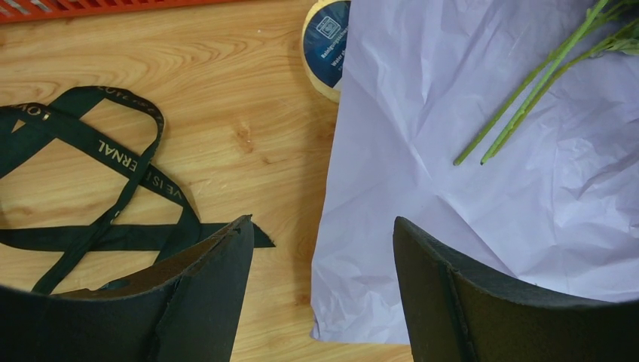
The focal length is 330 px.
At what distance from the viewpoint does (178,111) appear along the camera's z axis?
32.5cm

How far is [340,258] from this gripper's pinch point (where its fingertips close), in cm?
14.6

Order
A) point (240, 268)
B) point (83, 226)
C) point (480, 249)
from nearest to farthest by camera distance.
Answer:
1. point (240, 268)
2. point (83, 226)
3. point (480, 249)

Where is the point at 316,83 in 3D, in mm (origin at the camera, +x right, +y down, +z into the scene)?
(-8, -98, 315)

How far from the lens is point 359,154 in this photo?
0.289m

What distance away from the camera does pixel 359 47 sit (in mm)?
291

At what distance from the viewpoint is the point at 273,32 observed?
345 millimetres

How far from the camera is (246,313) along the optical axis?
1.017 feet

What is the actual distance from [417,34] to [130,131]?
0.300m

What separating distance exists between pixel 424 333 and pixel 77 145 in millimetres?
348

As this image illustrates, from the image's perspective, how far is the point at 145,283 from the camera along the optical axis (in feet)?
0.242

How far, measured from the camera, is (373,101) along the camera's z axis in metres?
0.302

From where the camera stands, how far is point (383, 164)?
1.048 feet

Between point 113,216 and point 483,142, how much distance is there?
382mm

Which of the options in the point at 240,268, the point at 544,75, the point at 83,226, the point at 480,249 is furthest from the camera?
the point at 544,75

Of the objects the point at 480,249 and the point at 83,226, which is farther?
the point at 480,249

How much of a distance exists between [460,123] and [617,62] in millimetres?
219

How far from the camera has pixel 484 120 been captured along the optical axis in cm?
35.9

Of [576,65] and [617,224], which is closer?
[617,224]

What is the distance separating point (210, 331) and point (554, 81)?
43.4 cm

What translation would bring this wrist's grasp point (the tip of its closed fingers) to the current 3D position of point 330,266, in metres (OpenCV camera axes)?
(0.006, 0.053, 0.133)

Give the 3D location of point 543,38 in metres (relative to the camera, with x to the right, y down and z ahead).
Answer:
(0.256, -0.171, 0.377)

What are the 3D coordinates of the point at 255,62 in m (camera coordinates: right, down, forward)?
(-0.074, -0.128, 0.339)

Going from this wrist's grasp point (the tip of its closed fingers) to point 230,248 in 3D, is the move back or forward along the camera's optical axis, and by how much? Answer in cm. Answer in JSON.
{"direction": "back", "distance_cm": 3.8}

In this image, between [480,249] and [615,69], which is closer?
[480,249]

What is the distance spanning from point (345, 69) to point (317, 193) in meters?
0.122

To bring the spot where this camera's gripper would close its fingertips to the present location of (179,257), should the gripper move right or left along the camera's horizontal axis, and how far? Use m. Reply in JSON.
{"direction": "left", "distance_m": 0.041}
